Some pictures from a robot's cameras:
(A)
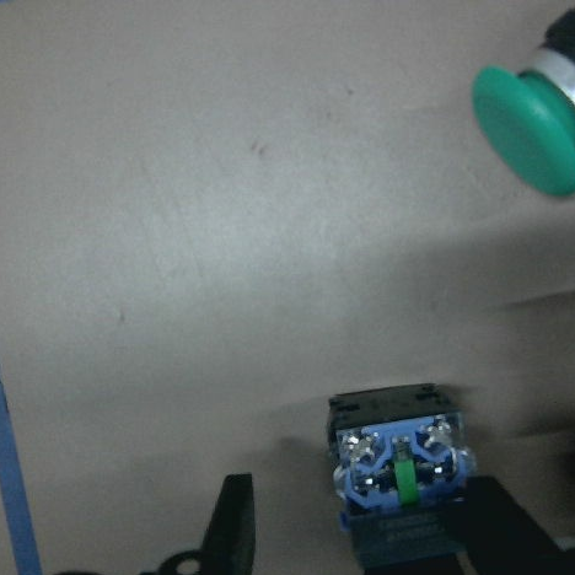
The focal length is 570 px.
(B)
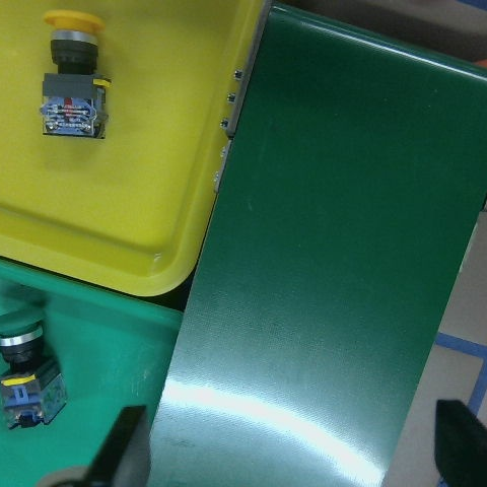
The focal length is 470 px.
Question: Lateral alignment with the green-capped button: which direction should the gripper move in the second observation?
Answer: left

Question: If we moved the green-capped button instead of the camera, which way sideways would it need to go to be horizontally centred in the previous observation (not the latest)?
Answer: left

